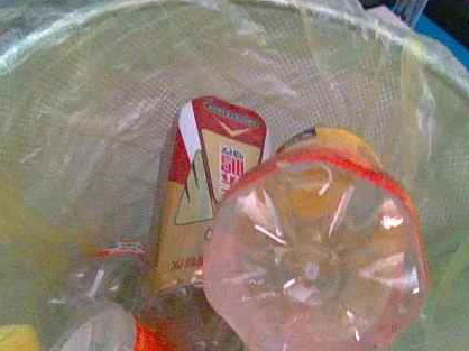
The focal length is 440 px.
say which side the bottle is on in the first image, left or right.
right
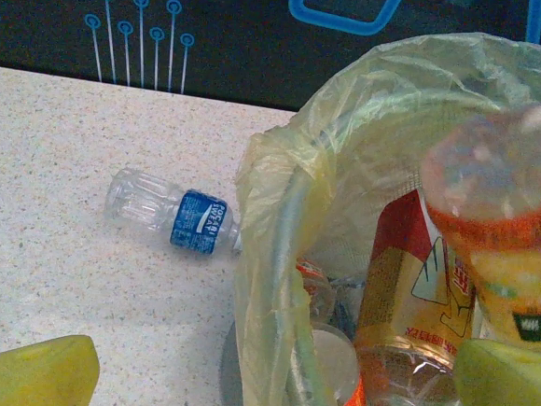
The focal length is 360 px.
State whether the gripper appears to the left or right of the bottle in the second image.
left
